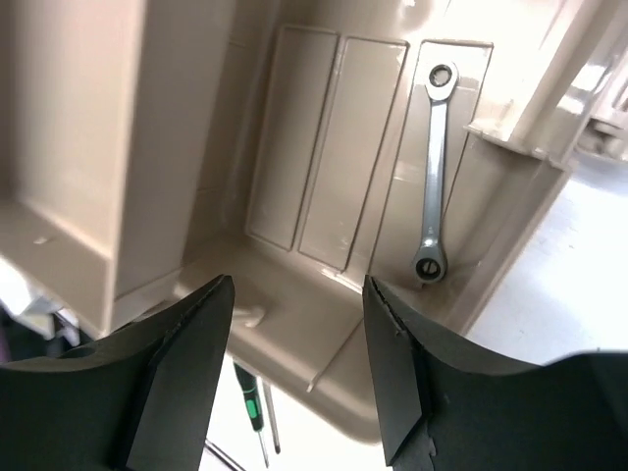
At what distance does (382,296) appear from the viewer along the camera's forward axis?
119 mm

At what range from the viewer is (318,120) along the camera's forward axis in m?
0.270

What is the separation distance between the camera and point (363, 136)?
0.851 feet

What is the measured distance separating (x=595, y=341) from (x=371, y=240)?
15.4 centimetres

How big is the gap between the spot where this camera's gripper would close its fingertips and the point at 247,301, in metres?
0.117

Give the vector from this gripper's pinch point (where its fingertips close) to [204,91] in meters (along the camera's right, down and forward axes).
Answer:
(-0.040, -0.080, 0.013)

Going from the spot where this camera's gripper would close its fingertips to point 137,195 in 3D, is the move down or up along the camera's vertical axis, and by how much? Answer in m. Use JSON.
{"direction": "up", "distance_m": 0.035}

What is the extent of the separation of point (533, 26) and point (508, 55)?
17 millimetres

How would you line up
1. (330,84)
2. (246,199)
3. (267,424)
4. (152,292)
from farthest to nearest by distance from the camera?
(267,424), (246,199), (330,84), (152,292)

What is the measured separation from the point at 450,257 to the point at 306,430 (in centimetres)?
22.4

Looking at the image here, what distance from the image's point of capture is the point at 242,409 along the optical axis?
0.398 metres

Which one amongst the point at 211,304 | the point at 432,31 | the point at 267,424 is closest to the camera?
the point at 211,304

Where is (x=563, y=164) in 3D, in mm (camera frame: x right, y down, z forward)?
(84, -26, 129)

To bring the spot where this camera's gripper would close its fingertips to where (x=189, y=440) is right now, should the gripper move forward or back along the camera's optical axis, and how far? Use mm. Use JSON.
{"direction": "back", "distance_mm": 50}

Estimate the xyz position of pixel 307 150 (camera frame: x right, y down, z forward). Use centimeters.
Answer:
(-0.5, -6.6, 28.0)

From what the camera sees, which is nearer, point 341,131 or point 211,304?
point 211,304

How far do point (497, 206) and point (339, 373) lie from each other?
0.140 m

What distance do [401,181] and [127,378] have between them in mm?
220

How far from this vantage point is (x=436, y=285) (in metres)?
0.266

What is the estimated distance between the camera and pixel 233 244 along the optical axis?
1.028 ft

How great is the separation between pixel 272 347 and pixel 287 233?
103 millimetres

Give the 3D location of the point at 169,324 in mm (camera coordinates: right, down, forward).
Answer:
(-36, 20, 94)

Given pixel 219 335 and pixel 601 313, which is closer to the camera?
pixel 219 335

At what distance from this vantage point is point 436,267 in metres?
0.262

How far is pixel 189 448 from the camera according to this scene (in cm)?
10.0

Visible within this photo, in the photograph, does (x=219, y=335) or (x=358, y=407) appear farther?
(x=358, y=407)

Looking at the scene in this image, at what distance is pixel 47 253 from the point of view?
8.17 inches
